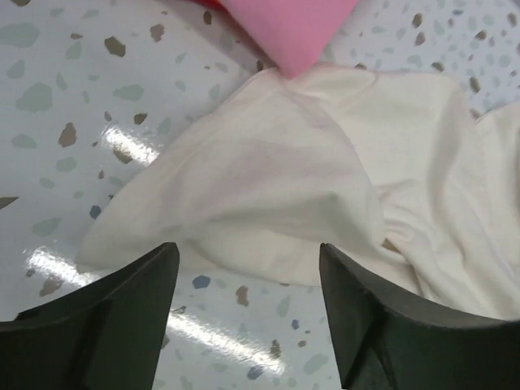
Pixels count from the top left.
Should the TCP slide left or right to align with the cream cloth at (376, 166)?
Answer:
right
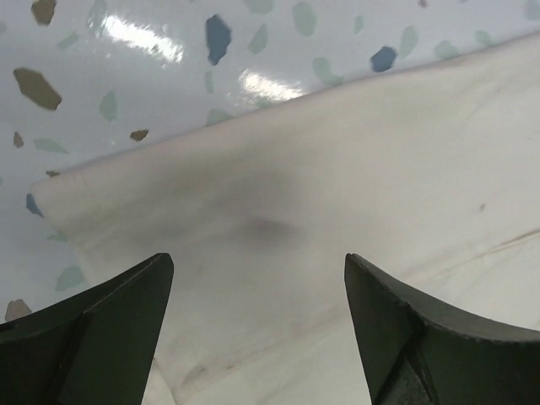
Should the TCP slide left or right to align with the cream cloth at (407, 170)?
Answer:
right
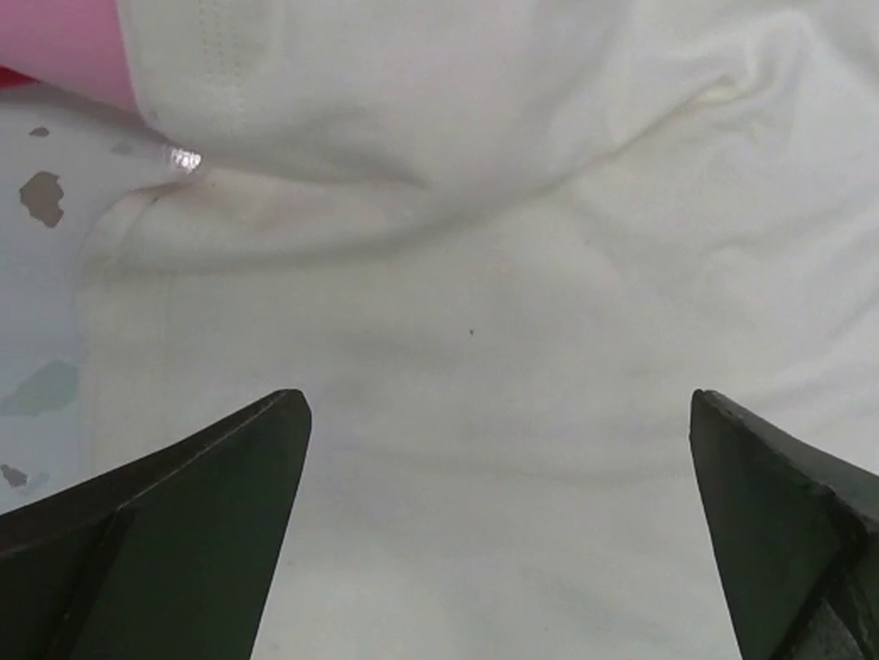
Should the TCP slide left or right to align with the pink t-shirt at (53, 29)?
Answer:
left
